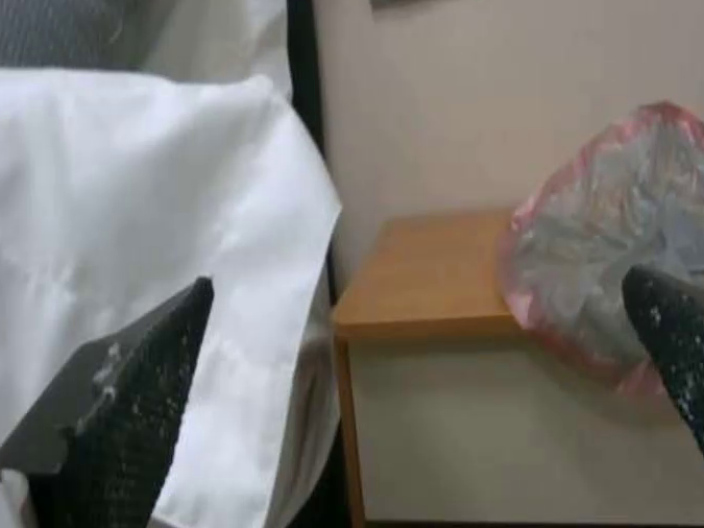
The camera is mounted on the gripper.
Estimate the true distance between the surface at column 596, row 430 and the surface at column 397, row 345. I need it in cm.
Approximately 18.6cm.
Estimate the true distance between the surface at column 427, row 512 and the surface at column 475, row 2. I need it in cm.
Approximately 50.3cm.
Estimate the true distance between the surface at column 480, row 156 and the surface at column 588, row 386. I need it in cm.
Approximately 35.5cm.
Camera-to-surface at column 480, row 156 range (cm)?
Maybe 73.3cm.
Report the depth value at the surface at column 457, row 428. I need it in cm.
I'd say 47.7cm.
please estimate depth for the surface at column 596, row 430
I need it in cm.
44.6cm from the camera.
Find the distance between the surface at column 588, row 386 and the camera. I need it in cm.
It's about 44.0cm away.
